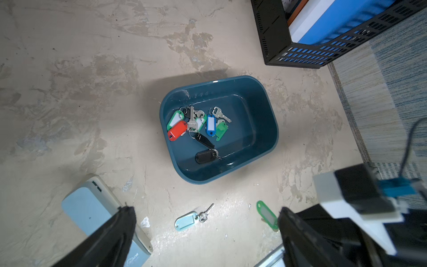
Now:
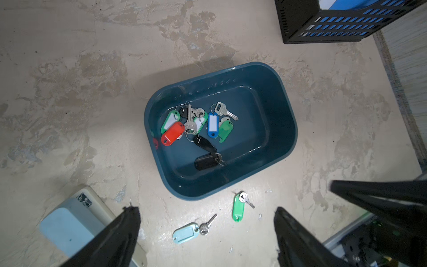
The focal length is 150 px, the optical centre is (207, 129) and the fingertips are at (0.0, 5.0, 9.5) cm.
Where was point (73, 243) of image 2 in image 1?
[91, 221]
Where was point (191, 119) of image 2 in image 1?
[193, 119]
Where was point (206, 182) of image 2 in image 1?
[207, 172]
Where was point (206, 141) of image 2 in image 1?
[205, 138]
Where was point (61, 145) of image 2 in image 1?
[73, 136]
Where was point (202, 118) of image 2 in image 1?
[203, 118]
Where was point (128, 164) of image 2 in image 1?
[136, 156]
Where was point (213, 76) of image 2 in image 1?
[212, 84]
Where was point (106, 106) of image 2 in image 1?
[118, 102]
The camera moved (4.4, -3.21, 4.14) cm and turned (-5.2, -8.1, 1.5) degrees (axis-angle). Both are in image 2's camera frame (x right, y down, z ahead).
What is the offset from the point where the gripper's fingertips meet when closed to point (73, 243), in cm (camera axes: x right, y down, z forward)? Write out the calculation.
In image 1: (91, 221)
Lens distortion: small
Corrected for the turn = (91, 221) rotated by (5.2, 8.1, -1.5) degrees = (128, 199)
Shift in x = 128 − 73 = 55 px
Pixels from centre = 128 − 207 = -79 px
Depth = (focal length × move right − pixels from centre × move ahead) / shift = (150 × 4.4 − (-79) × 4.14) / 55 = (660 − (-327.06)) / 55 = 987.06 / 55 = 17.9 cm
Right of the camera ≈ -16.0 cm
Down from the camera ≈ 12.9 cm
Offset = (right, down, depth) − fingertips = (-16.0, 12.9, 17.9) − (0.0, 5.0, 9.5) = (-16.0, 7.9, 8.4) cm
Is that point where the fingertips would close? no
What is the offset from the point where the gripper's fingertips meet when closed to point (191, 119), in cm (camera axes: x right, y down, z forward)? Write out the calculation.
In image 1: (193, 119)
Lens distortion: small
Corrected for the turn = (193, 119) rotated by (5.2, 8.1, -1.5) degrees = (214, 105)
Shift in x = 214 − 191 = 23 px
Pixels from centre = 214 − 207 = 7 px
Depth = (focal length × move right − pixels from centre × move ahead) / shift = (150 × 4.4 − 7 × 4.14) / 23 = (660 − 28.98) / 23 = 631.02 / 23 = 27.4 cm
Right of the camera = (x − centre x) × depth / focal length = (191 − 207) × 27.4 / 150 = -2.9 cm
Down from the camera = (y − centre y) × depth / focal length = (119 − 129) × 27.4 / 150 = -1.8 cm
Offset = (right, down, depth) − fingertips = (-2.9, -1.8, 27.4) − (0.0, 5.0, 9.5) = (-2.9, -6.8, 17.9) cm
Is that point where the fingertips would close? no
